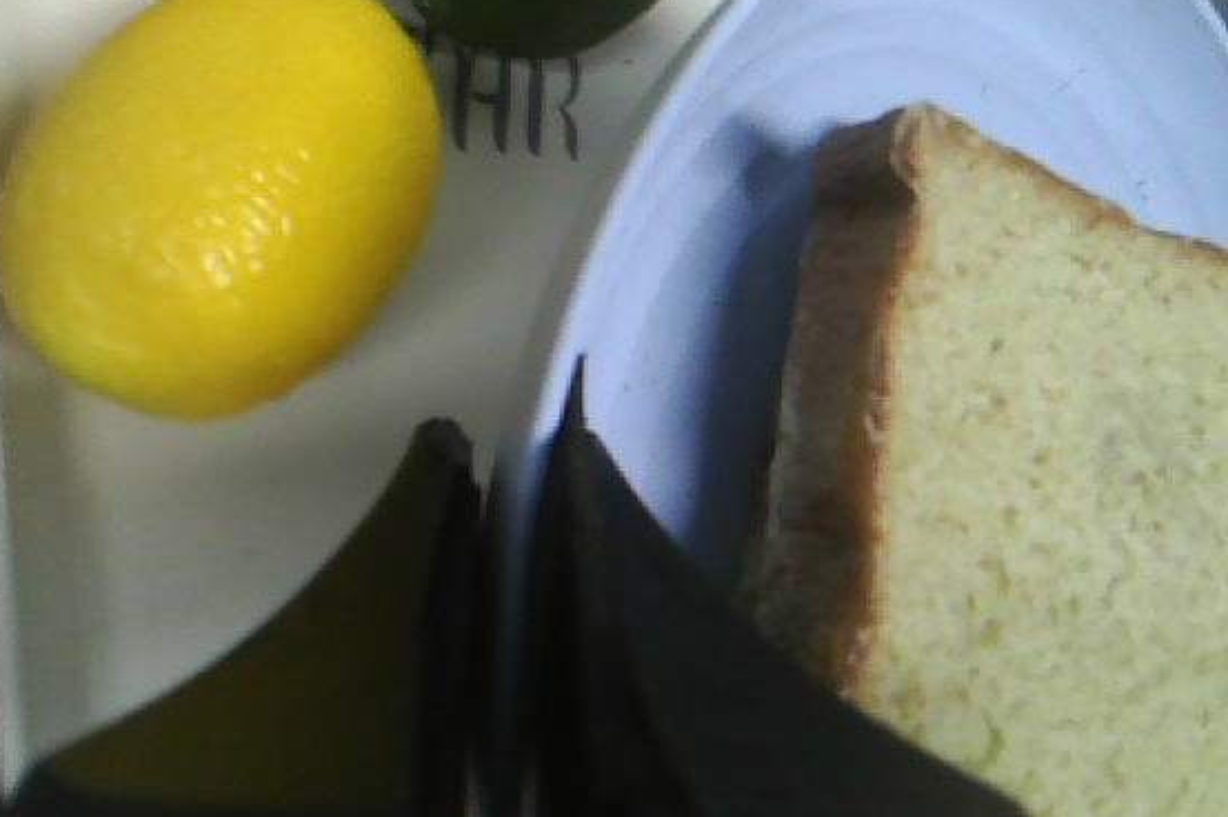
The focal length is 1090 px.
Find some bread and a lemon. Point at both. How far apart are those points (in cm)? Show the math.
Bread: at (993, 549), depth ~ 14.0 cm
Lemon: at (214, 207), depth ~ 14.5 cm
Offset across the image ~ 11.0 cm
Depth offset = 14.5 - 14.0 = 0.5 cm
Distance = sqrt(offset across the image**2 + depth offset**2) = sqrt(11.0**2 + 0.5**2) = 11.0 cm
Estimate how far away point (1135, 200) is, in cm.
21.2
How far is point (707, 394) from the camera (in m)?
0.162
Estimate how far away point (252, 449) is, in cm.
18.7
